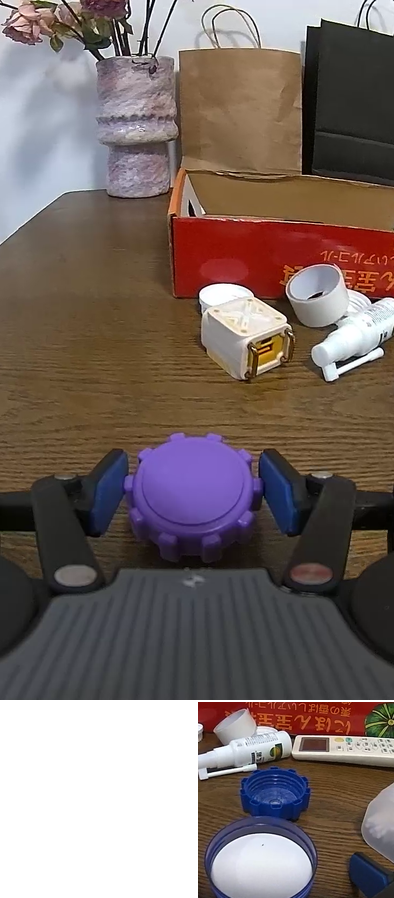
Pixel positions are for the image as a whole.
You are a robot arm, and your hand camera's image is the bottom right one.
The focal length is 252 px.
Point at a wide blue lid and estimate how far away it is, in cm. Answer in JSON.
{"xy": [260, 866], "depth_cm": 15.0}
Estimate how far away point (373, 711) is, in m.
0.253
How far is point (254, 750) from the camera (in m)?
0.235
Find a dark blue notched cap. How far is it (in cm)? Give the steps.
Position in the image: (275, 795)
Endpoints: (239, 788), (309, 797)
Apparent span = √((309 − 239)² + (797 − 788)²) = 71 px
Physical span ≈ 5.2 cm
Distance = focal length × physical span / apparent span = 252 × 5.2 / 71 = 18.5 cm
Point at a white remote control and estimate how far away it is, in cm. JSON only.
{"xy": [354, 751], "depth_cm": 24.2}
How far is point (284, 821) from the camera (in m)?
0.167
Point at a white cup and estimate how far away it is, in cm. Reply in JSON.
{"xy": [235, 728], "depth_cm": 25.5}
